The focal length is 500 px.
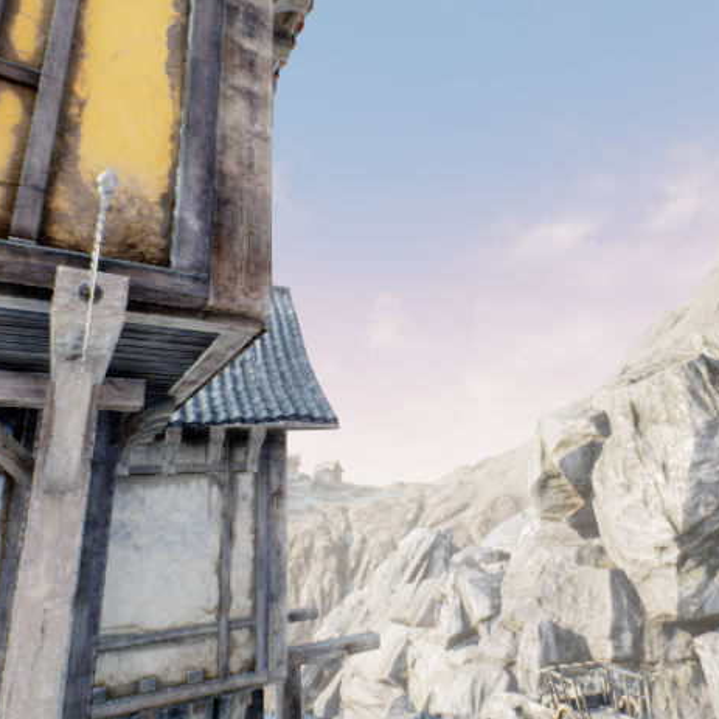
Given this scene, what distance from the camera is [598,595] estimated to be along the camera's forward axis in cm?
3070

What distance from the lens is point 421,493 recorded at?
80522 mm

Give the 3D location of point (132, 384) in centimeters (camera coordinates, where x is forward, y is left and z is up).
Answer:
(373, 166, -17)

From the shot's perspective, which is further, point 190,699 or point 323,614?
point 323,614

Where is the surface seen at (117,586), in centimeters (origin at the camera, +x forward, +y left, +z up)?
(576, 268, -250)

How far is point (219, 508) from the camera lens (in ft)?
21.0

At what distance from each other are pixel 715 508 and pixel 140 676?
30.4 m

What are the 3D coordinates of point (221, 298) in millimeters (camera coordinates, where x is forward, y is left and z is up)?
(2626, 721, 324)

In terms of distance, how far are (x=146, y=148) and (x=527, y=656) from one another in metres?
34.5

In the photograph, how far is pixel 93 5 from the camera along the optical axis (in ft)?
8.85

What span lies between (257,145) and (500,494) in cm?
6622

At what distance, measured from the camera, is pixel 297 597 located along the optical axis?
49817 mm

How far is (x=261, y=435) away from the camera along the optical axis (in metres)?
6.43

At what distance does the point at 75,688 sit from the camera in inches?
135

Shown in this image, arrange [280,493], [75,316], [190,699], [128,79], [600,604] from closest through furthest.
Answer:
[75,316] → [128,79] → [190,699] → [280,493] → [600,604]

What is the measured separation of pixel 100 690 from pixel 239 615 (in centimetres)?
150

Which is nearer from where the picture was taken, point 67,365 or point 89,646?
point 67,365

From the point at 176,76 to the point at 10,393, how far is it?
89.6 inches

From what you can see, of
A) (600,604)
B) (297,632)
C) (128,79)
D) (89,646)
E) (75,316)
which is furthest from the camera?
(297,632)

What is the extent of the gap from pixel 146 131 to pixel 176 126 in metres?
0.17

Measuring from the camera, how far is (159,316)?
254 cm

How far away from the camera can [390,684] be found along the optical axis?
35.1 metres

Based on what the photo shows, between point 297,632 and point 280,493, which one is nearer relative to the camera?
point 280,493
